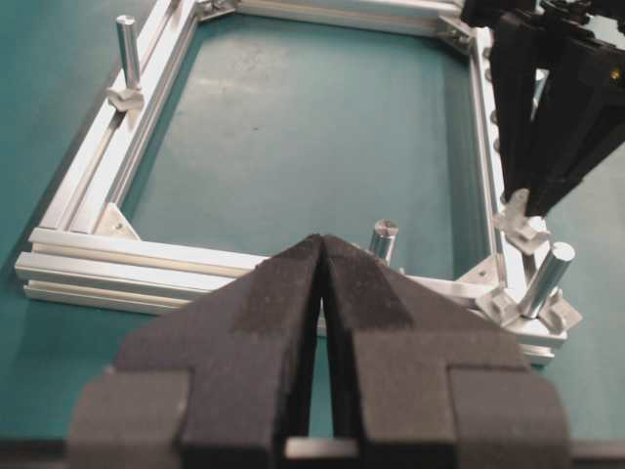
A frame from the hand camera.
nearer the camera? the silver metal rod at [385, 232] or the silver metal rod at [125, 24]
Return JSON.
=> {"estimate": "silver metal rod at [385, 232]"}
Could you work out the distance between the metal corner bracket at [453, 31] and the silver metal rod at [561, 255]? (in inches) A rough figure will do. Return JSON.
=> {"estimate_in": 12}
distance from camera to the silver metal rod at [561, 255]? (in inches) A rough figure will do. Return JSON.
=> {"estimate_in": 12}
